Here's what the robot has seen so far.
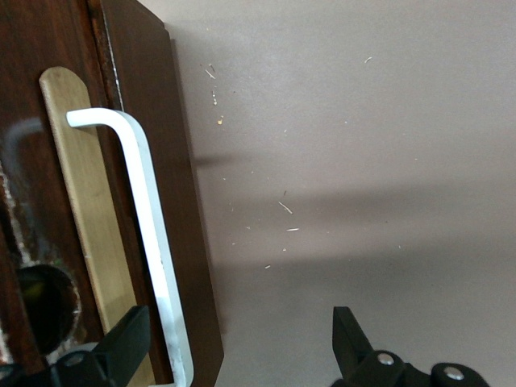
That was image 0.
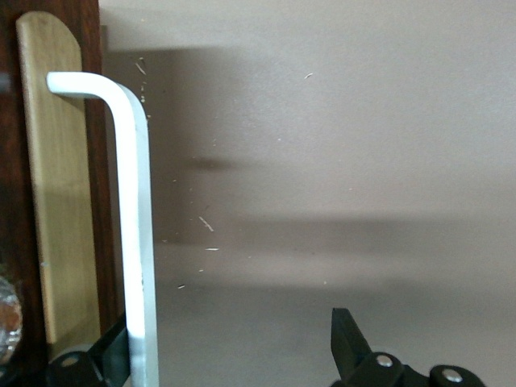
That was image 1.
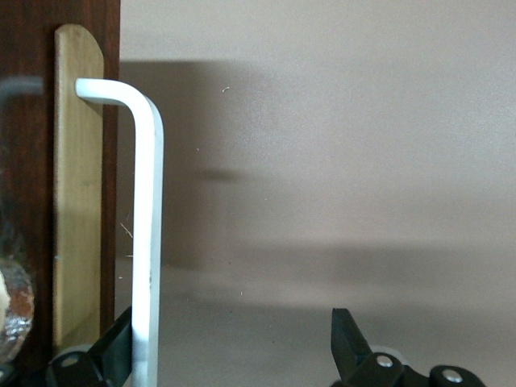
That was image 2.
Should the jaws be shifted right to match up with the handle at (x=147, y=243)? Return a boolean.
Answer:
False
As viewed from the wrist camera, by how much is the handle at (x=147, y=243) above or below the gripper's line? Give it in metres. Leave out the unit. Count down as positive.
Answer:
-0.048
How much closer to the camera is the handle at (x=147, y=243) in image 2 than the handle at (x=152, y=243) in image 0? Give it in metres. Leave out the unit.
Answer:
0.036
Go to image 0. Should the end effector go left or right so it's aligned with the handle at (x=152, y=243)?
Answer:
left
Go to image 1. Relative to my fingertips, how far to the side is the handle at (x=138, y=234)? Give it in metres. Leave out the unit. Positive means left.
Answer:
0.035
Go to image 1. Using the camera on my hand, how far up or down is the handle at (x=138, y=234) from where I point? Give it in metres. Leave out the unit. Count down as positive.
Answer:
-0.052
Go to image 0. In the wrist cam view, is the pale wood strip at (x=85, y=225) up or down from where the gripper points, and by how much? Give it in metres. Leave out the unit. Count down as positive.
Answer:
-0.050
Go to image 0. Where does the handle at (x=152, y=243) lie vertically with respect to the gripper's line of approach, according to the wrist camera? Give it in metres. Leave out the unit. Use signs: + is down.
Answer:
-0.040
